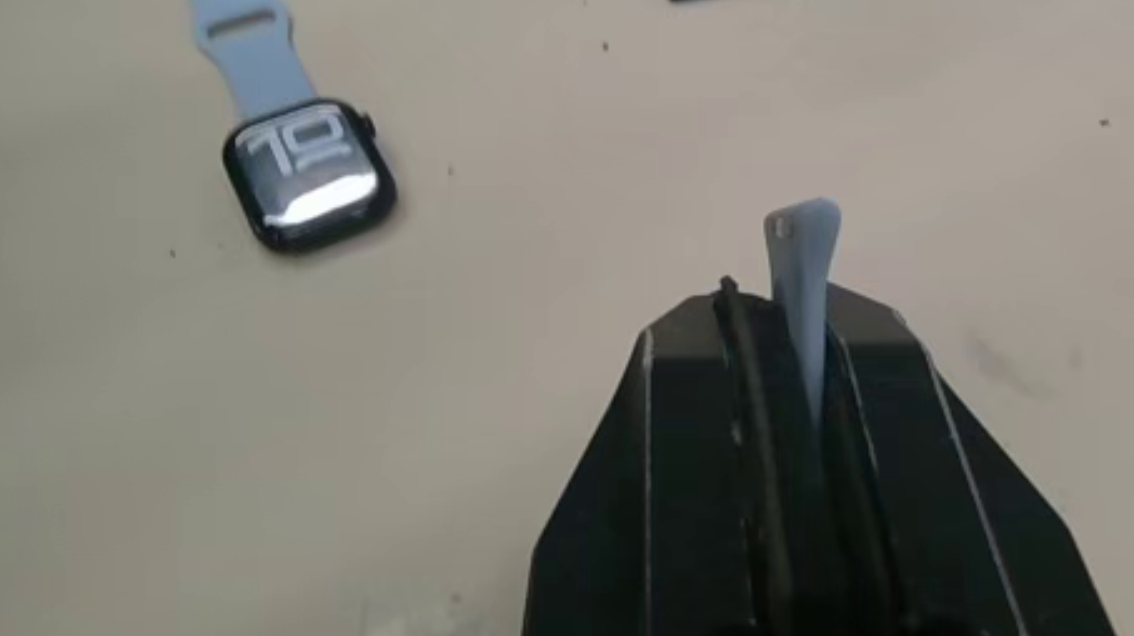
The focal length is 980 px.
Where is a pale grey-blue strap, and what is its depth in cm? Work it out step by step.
Position in the image: (239, 18)
Edge pixels: (202, 48), (292, 18)
Size in pixels = sqrt((292 - 202)**2 + (48 - 18)**2) = 95 px
Actual size ~ 2.8 cm
Distance from the camera = focal length * actual size / size in pixels = 980 * 2.8 / 95 = 28.9 cm
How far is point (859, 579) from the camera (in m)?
0.061
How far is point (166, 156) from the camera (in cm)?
25.9
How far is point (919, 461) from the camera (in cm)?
6.6
